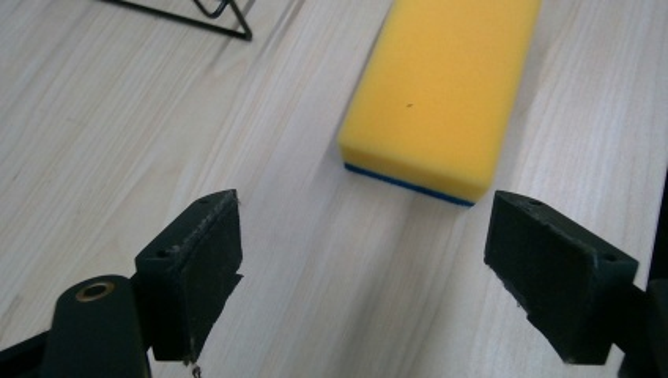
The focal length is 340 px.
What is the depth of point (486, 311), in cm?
15.6
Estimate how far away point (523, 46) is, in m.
0.16
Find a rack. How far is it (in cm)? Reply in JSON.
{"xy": [248, 35], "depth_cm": 21.9}
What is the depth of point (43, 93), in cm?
23.7
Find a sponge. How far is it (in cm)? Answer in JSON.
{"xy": [441, 95], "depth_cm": 15.4}
